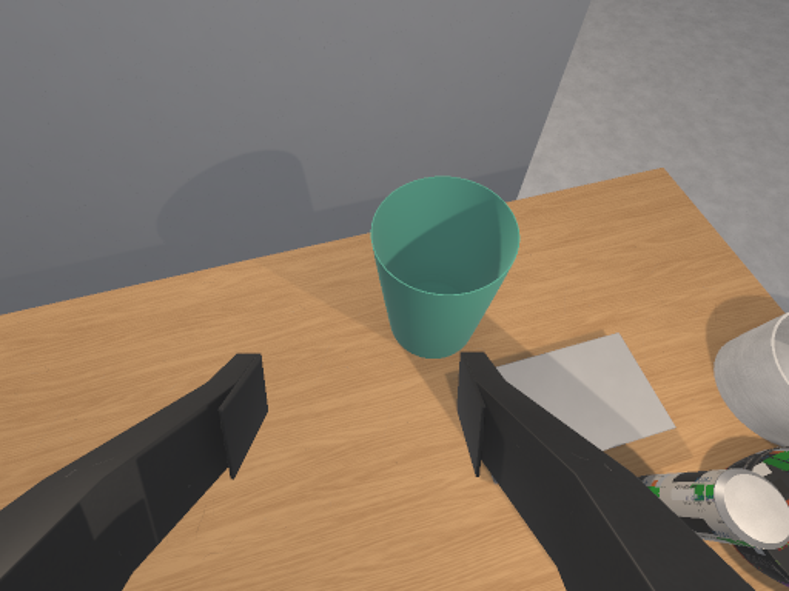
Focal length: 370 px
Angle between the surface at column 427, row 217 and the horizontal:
87 degrees
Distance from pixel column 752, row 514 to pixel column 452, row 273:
13.7 inches
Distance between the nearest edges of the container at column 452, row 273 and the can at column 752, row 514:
8.7 inches
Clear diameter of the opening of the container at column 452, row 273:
5.1 inches
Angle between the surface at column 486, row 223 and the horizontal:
87 degrees
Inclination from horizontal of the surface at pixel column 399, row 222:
87 degrees
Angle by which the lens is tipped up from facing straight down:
28 degrees
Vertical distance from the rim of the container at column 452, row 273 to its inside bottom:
7.4 inches
